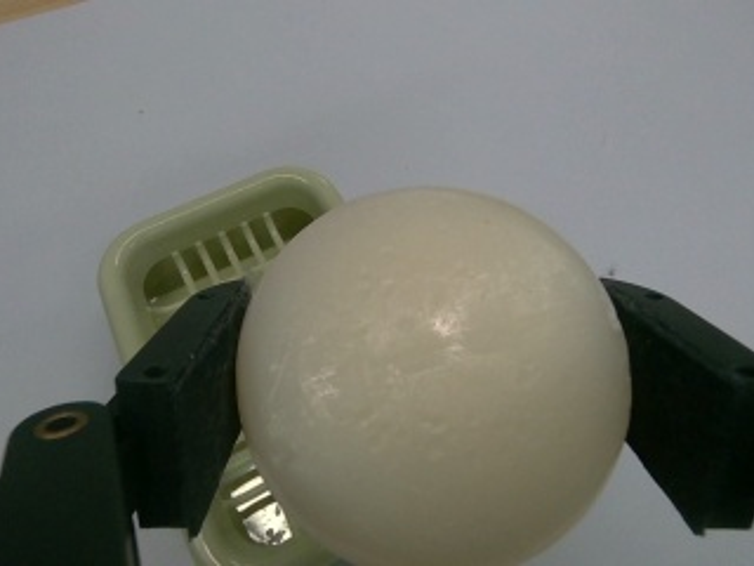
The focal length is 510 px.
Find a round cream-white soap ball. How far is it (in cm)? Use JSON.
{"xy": [434, 383], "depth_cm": 7.1}
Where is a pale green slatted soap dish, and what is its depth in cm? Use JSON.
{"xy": [210, 241], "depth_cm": 18.2}
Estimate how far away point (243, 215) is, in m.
0.183
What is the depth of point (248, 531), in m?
0.144
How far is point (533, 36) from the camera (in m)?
0.261
